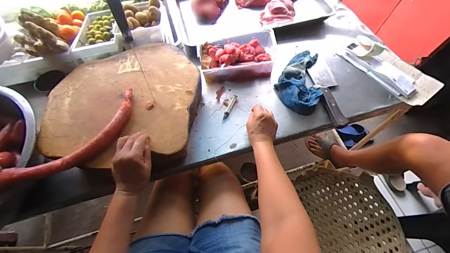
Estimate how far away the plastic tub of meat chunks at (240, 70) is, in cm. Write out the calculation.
Opposite edges: (201, 68), (275, 59)
True size ~ 24.7 cm
Size in the image = sqrt((275 - 201)**2 + (68 - 59)**2) = 75 px
Focal length ~ 210 px
Distance = focal length * true size / size in the image = 210 * 24.7 / 75 = 69.2 cm
